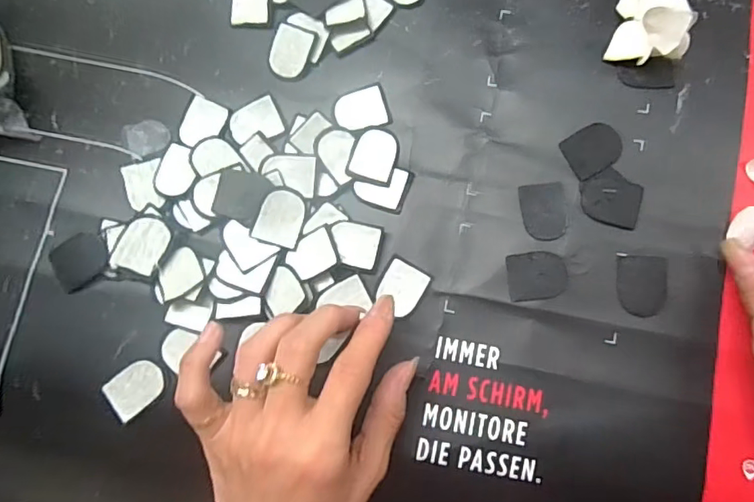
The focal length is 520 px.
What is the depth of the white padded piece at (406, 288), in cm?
30.1
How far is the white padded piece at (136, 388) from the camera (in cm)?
29.0
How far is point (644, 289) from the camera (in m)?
0.30
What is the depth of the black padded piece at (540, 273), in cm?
30.4
